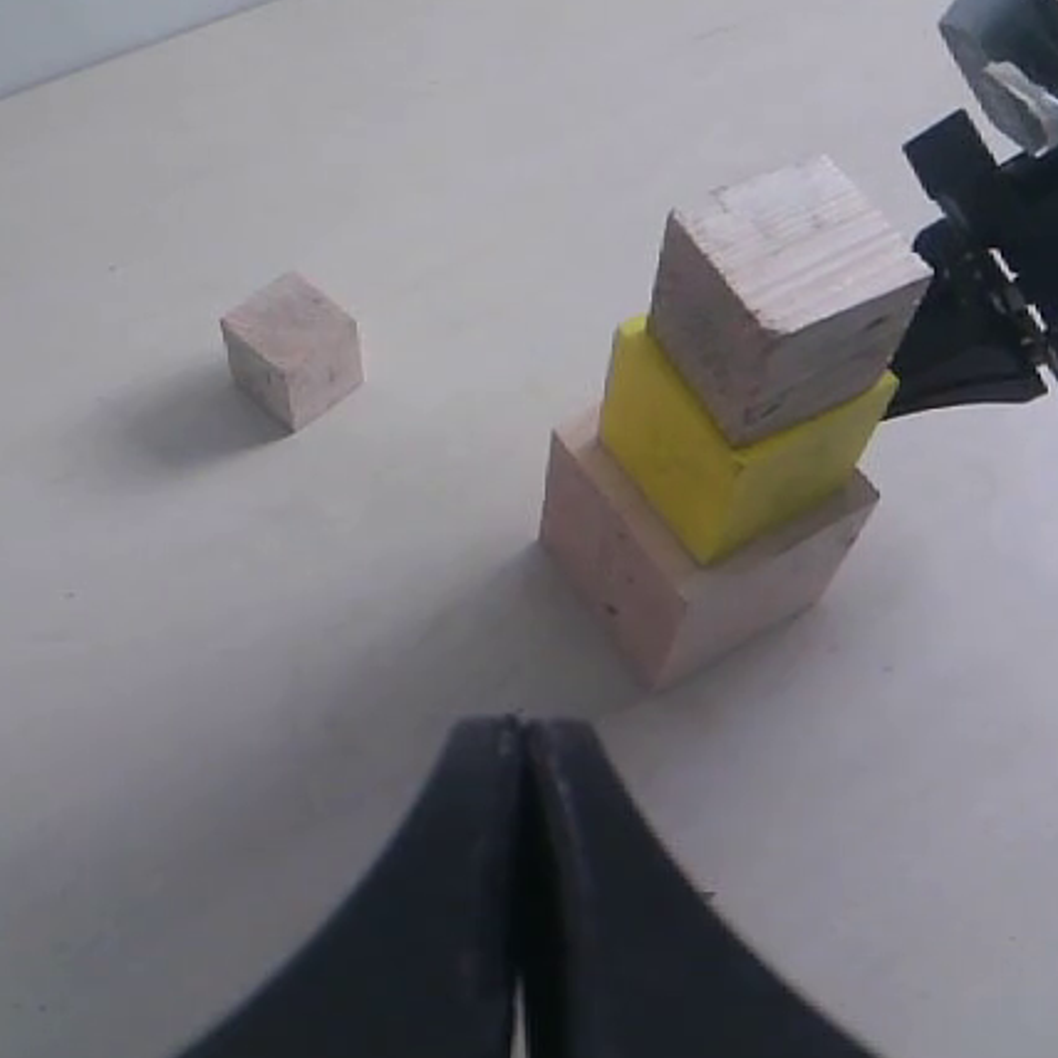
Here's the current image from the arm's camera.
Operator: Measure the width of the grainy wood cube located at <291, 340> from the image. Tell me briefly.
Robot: The grainy wood cube located at <291, 340> measures 2 in across.
